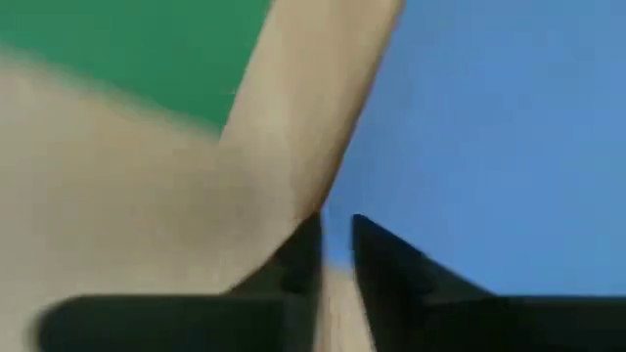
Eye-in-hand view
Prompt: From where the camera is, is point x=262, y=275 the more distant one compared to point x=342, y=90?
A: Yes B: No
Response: B

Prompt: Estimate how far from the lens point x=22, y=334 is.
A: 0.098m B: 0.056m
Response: A

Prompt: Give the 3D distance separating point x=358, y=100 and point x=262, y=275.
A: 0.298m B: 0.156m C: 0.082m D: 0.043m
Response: C

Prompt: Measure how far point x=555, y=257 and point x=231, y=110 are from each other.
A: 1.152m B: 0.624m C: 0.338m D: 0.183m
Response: D

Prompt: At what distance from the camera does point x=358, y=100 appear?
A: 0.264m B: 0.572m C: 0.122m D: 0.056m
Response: C

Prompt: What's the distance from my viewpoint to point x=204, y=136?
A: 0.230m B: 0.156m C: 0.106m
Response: C

